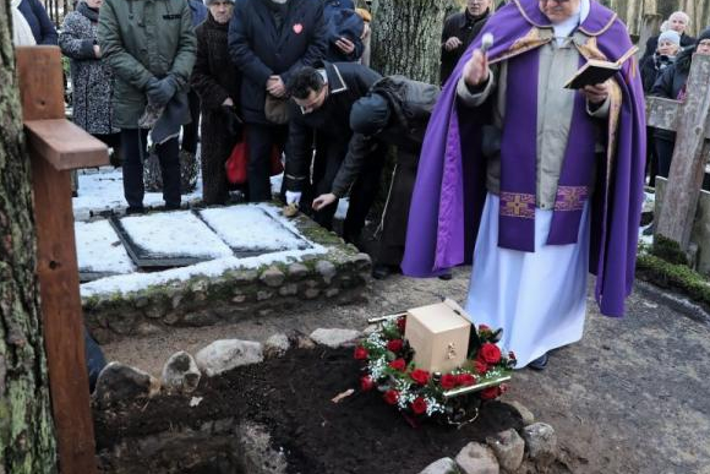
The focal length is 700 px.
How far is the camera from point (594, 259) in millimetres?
3788

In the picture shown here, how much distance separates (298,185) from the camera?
17.1 feet

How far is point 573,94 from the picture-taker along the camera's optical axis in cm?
335

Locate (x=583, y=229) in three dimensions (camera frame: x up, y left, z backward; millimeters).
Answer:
(40, -1222, -3739)

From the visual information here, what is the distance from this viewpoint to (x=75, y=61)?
5905mm

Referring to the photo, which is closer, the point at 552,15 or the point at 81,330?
the point at 81,330

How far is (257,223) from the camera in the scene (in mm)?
5057

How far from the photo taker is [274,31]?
17.3 ft

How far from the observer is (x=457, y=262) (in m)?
3.60

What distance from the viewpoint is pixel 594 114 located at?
11.0ft

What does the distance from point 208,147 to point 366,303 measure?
215 centimetres

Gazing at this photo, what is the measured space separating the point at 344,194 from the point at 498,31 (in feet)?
6.19

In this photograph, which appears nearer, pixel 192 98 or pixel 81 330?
pixel 81 330

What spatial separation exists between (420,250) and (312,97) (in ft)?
4.80

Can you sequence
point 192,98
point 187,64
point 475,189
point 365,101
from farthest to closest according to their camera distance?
point 192,98 > point 187,64 > point 365,101 > point 475,189

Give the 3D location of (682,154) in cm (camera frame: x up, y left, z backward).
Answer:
(59, -235, -499)

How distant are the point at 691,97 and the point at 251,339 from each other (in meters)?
3.43

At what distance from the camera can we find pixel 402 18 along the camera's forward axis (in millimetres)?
5552

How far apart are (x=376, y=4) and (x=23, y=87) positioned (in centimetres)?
407

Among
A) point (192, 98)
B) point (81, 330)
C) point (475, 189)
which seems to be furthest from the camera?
point (192, 98)

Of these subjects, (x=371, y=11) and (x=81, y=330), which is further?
(x=371, y=11)

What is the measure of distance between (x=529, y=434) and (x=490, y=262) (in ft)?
3.56

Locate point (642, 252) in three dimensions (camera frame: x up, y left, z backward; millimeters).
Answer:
(-122, -2212, -5380)
